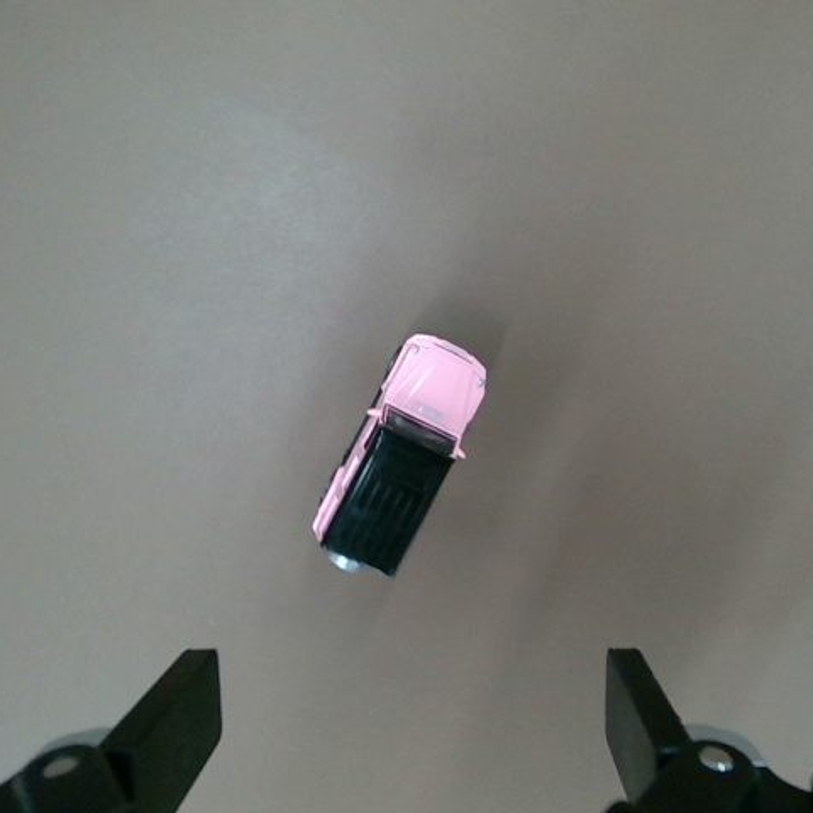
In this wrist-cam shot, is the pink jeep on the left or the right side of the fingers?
Should be left.
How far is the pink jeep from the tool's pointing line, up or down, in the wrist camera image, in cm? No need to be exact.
Go 3 centimetres up.
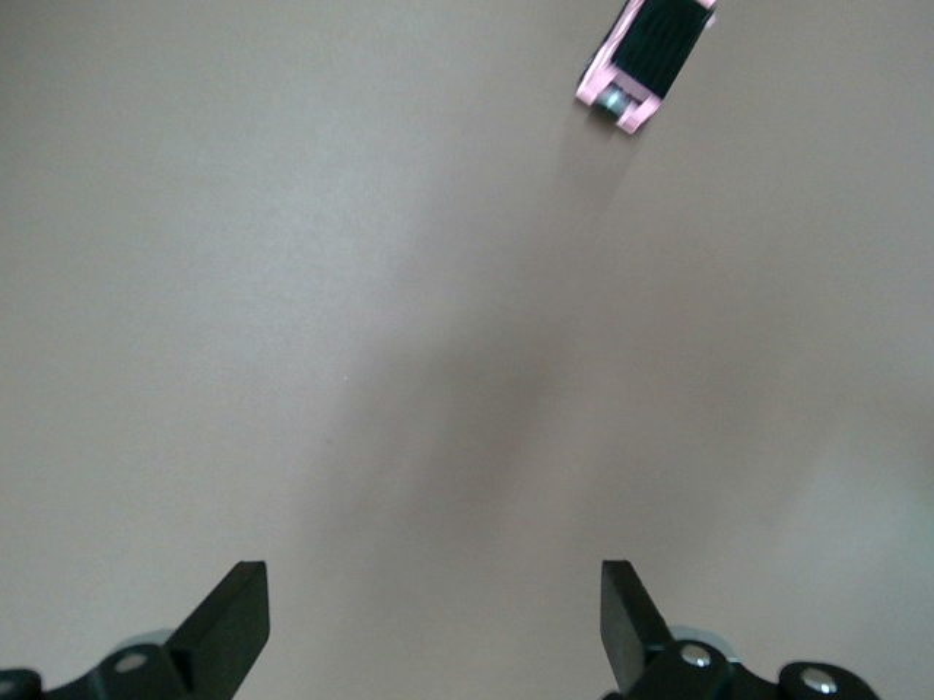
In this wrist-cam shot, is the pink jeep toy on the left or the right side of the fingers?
Should be right.
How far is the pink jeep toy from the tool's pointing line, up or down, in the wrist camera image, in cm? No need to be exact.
Go 22 centimetres up.
